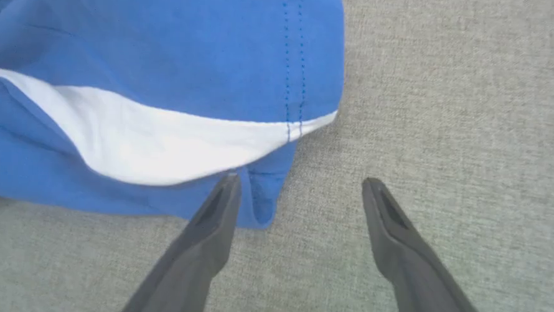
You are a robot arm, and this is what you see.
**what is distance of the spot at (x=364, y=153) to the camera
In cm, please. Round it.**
It's 13 cm away.

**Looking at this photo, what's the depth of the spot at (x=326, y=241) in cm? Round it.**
12 cm, roughly.

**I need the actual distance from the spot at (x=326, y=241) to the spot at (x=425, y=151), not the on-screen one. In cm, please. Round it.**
Roughly 5 cm.

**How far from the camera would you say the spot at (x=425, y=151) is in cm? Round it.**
Roughly 12 cm.

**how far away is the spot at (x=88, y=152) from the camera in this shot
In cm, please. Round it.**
13 cm, roughly.

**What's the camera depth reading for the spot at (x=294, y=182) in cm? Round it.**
That's 13 cm.

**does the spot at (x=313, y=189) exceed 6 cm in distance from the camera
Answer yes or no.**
yes

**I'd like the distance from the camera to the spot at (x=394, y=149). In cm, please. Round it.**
Around 13 cm.

